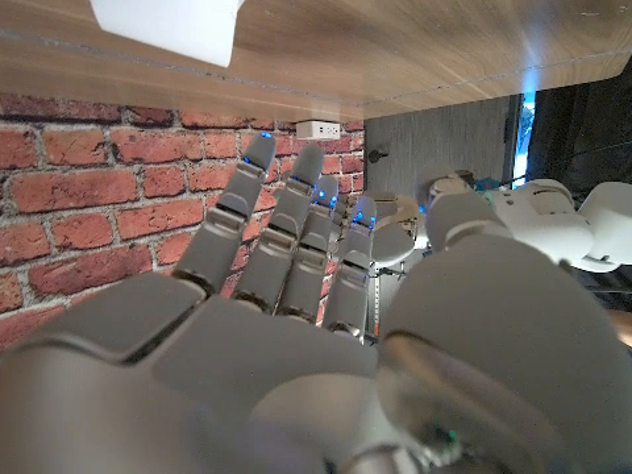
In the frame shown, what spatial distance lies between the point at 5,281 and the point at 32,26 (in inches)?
15.77

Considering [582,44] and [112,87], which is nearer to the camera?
[582,44]

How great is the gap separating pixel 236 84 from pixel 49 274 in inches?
17.67

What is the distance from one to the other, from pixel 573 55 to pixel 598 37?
0.251 feet

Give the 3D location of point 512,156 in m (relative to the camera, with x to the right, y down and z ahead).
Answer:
(1.279, -0.482, 1.878)

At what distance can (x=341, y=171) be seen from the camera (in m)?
1.113

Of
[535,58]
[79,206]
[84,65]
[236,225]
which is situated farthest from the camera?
[79,206]

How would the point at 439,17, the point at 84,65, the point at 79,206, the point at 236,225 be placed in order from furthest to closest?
the point at 79,206
the point at 84,65
the point at 439,17
the point at 236,225

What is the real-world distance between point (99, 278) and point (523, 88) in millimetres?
969

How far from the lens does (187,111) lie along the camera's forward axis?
0.674 metres

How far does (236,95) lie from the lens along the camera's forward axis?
1.873ft

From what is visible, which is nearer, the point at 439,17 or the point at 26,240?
the point at 439,17

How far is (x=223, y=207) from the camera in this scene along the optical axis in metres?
0.111

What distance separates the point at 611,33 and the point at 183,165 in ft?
2.461

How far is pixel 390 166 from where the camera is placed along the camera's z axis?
90.46 inches

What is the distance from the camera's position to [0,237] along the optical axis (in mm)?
479

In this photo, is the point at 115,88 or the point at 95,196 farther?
the point at 95,196

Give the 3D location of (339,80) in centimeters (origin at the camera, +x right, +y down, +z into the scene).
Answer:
(4.1, -24.8, 51.2)

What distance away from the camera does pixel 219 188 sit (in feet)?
2.481

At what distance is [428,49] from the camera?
384 mm

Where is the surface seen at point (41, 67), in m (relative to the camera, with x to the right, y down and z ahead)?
(-0.342, -0.194, 0.381)

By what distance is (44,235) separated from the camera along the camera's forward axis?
0.516 metres

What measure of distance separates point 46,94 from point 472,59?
0.663 meters
